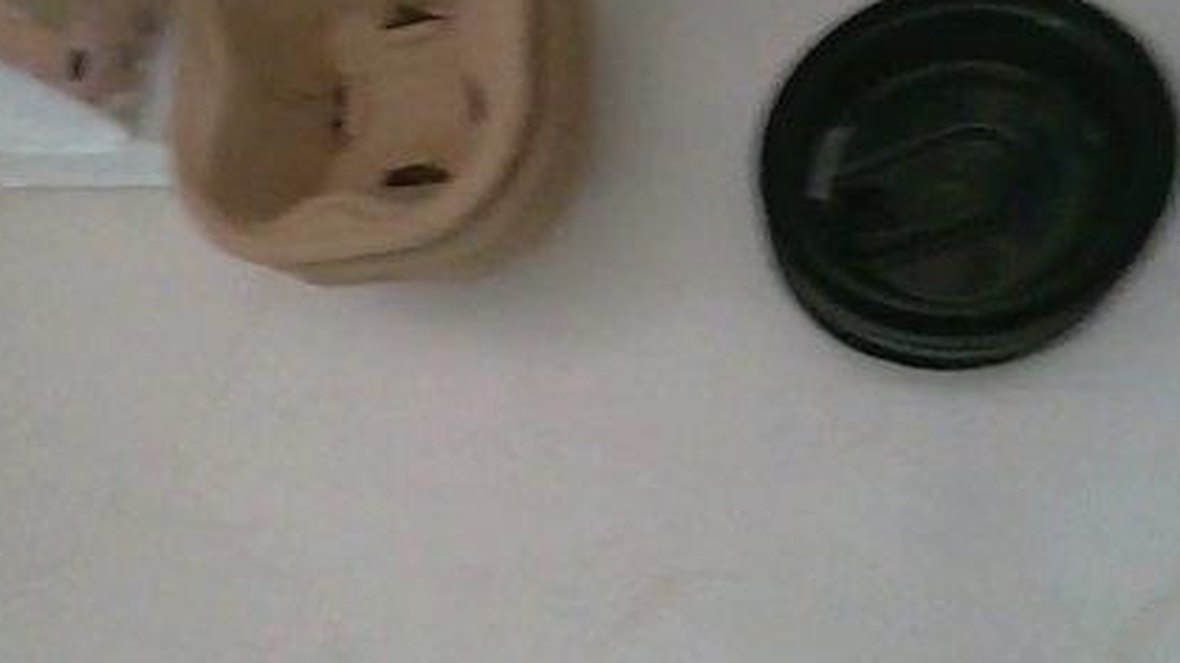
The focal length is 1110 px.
the loose black lid-the pulp cup carrier closer to camera ... the loose black lid
gripper opening for the loose black lid ... 9.3 centimeters
3D dist the pulp cup carrier at (368, 60) to the loose black lid at (964, 170) ... 16.3 centimeters
